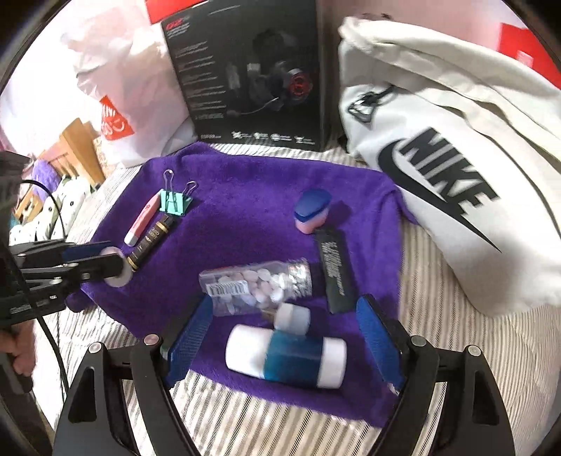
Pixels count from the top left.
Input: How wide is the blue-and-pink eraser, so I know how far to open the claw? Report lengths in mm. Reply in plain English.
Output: I'd say 31 millimetres.
